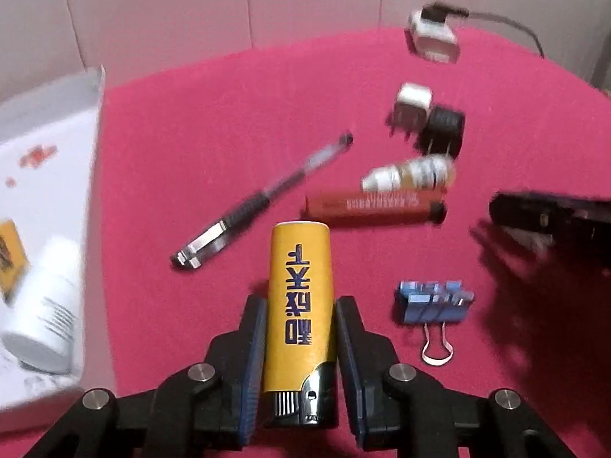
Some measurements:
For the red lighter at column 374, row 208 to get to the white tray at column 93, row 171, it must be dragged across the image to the left.
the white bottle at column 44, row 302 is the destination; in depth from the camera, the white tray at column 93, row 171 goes closer
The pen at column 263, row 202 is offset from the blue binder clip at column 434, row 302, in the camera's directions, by 3 inches left, 2 inches up and 2 inches forward.
